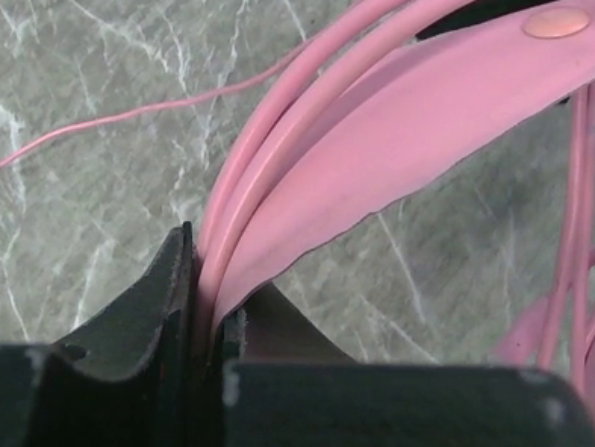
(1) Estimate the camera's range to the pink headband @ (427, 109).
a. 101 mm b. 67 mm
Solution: a
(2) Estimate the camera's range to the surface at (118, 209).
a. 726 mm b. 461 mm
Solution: b
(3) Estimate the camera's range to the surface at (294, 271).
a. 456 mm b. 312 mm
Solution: a
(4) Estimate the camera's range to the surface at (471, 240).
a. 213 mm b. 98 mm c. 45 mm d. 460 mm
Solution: d
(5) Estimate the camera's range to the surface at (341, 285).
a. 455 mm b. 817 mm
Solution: a
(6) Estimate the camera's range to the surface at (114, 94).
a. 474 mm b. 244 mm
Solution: a
